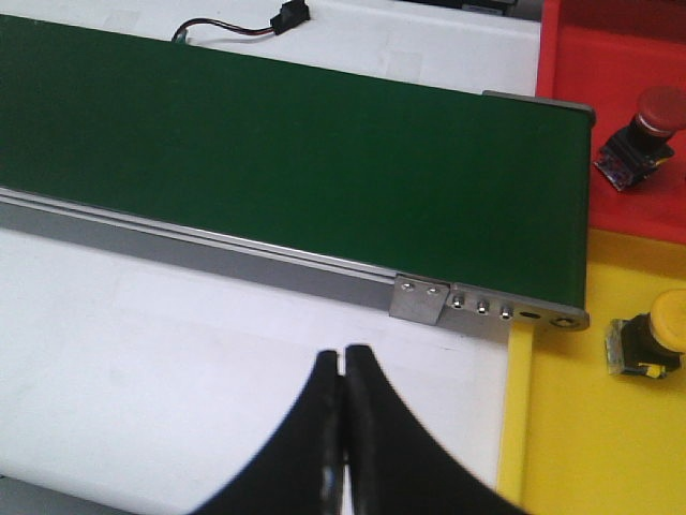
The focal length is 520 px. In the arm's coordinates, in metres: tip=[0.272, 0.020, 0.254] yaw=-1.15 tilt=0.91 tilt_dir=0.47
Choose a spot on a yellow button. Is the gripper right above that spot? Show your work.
Yellow button: pixel (668, 311)
Going straight down, the gripper lands at: (379, 501)
Gap right in the image ≈ 0.169 m
Gap up in the image ≈ 0.083 m
Image right, in the arm's axes = (cos(yaw), sin(yaw)) = (cos(-1.15), sin(-1.15)) = (0.408, -0.913)
Image up, in the arm's axes = (-sin(yaw), cos(yaw)) = (0.913, 0.408)
Move = gap right × image right + gap up × image up = 0.169 × (0.408, -0.913) + 0.083 × (0.913, 0.408) = (0.145, -0.120) m
Target = tip + move = (0.272, 0.020) + (0.145, -0.120) = (0.417, -0.100) m
Distance to move = √(0.145² + (-0.120)²) = 0.188 m
Lined up (within 0.02 m)? 0.188 ≥ 0.02, so no
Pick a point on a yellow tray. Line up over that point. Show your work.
Yellow tray: pixel (594, 442)
Going straight down, the gripper lands at: (379, 501)
Gap right in the image ≈ 0.135 m
Gap up in the image ≈ 0.028 m
Image right, in the arm's axes = (cos(yaw), sin(yaw)) = (cos(-1.15), sin(-1.15)) = (0.408, -0.913)
Image up, in the arm's axes = (-sin(yaw), cos(yaw)) = (0.913, 0.408)
Move = gap right × image right + gap up × image up = 0.135 × (0.408, -0.913) + 0.028 × (0.913, 0.408) = (0.081, -0.112) m
Target = tip + move = (0.272, 0.020) + (0.081, -0.112) = (0.353, -0.092) m
Distance to move = √(0.081² + (-0.112)²) = 0.138 m
Lined up to begin with (within 0.02 m)? 0.138 ≥ 0.02, so no
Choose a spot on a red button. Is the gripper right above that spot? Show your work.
Red button: pixel (660, 102)
Going straight down, the gripper lands at: (379, 501)
Gap right in the image ≈ 0.209 m
Gap up in the image ≈ 0.231 m
Image right, in the arm's axes = (cos(yaw), sin(yaw)) = (cos(-1.15), sin(-1.15)) = (0.408, -0.913)
Image up, in the arm's axes = (-sin(yaw), cos(yaw)) = (0.913, 0.408)
Move = gap right × image right + gap up × image up = 0.209 × (0.408, -0.913) + 0.231 × (0.913, 0.408) = (0.296, -0.097) m
Target = tip + move = (0.272, 0.020) + (0.296, -0.097) = (0.568, -0.077) m
Distance to move = √(0.296² + (-0.097)²) = 0.311 m
Lined up (within 0.02 m)? 0.311 ≥ 0.02, so no
